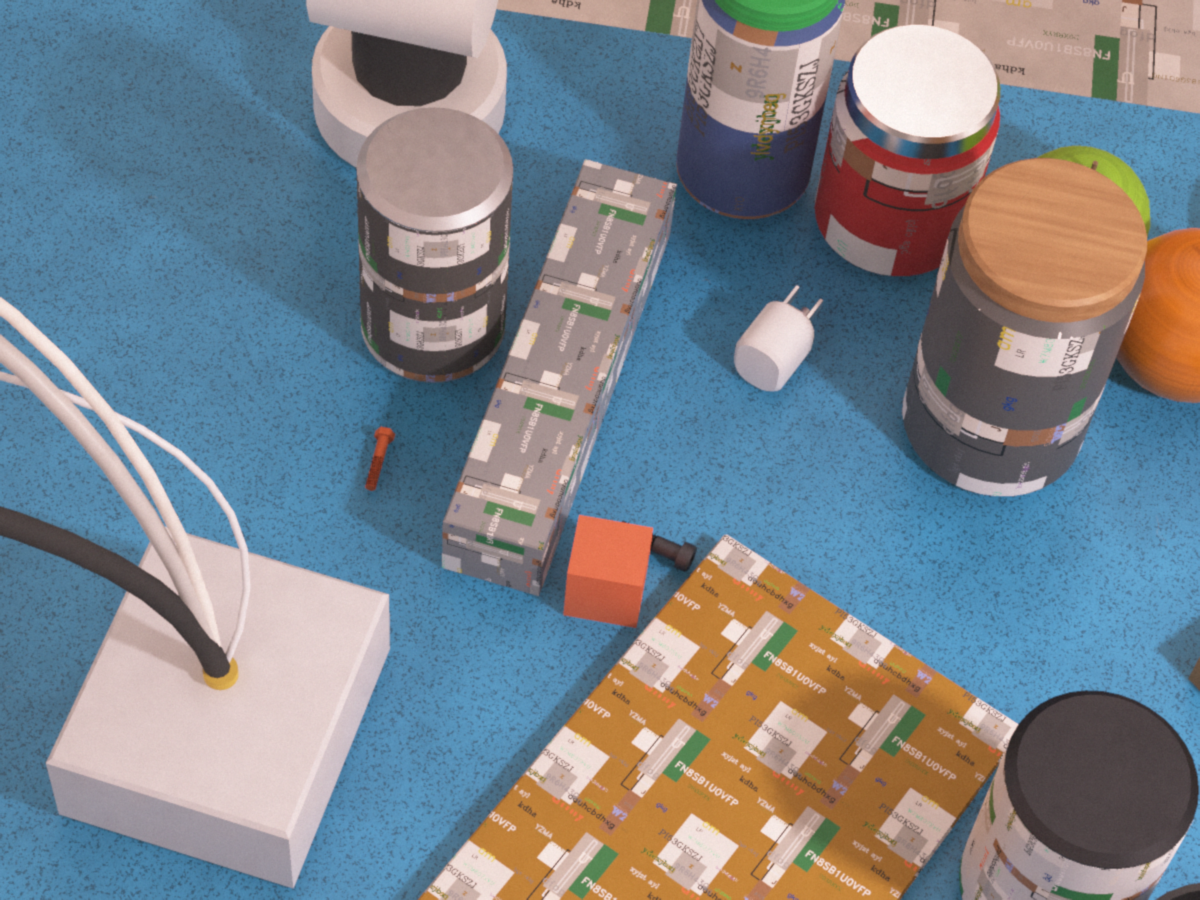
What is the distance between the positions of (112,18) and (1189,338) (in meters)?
0.543

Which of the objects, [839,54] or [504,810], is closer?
[504,810]

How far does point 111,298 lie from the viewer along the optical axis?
49.20 inches

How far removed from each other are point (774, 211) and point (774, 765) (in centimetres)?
29.0

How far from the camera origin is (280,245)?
1.271 meters

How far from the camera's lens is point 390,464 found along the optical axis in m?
1.211

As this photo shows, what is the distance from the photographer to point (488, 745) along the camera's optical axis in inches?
44.86

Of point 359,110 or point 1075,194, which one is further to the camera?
point 359,110

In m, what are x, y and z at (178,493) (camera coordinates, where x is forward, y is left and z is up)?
(1.196, 0.185, -0.019)

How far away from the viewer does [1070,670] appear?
3.854 ft

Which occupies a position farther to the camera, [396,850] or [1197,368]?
[1197,368]

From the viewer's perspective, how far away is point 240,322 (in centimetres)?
124.7

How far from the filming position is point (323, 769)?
3.568ft

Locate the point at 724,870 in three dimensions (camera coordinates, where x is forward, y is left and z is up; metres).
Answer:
(1.104, -0.050, -0.170)

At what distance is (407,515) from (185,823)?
0.613 ft

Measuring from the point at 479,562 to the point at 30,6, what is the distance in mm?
390

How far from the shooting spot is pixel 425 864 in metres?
1.109
